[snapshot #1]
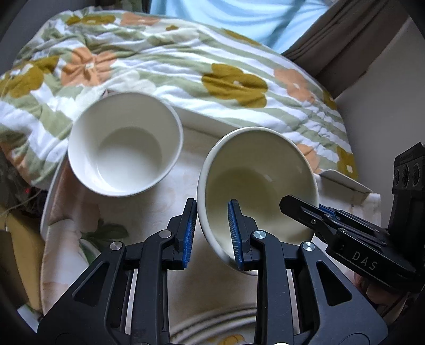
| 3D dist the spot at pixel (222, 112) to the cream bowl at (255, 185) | 409 mm. |
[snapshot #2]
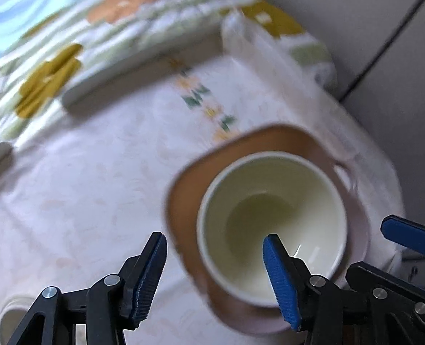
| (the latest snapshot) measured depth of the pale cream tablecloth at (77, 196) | 228 mm. |
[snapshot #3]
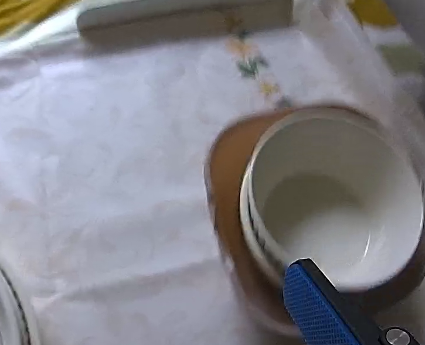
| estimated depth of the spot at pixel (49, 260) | 252 mm. |
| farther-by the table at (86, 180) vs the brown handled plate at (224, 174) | 58 mm. |
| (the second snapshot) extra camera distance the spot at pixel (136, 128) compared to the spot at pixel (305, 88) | 36 mm. |
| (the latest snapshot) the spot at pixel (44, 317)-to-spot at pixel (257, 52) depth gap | 144 mm. |
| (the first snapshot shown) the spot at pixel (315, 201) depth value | 140 mm. |
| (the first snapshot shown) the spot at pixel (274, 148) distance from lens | 151 mm. |
